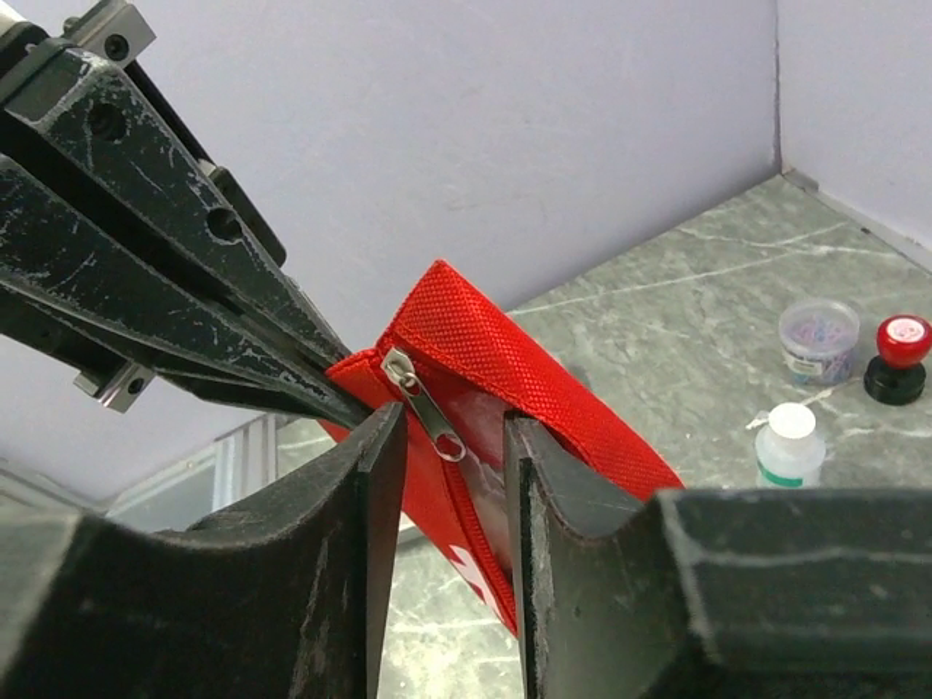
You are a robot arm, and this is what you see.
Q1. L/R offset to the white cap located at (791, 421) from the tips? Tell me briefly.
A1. 21.9 centimetres right or so.

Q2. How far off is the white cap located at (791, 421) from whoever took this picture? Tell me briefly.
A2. Roughly 39.1 centimetres.

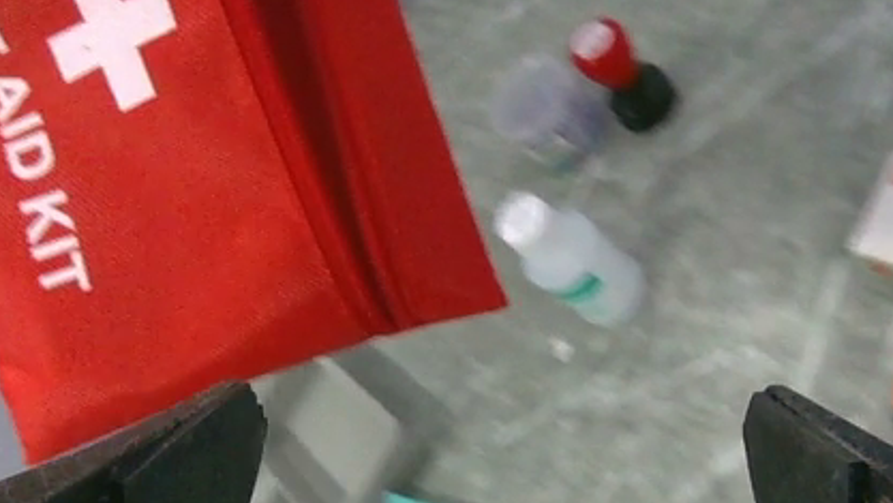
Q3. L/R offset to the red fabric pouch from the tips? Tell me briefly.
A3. 8.4 centimetres left or so.

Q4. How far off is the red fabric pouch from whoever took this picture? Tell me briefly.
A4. Roughly 20.5 centimetres.

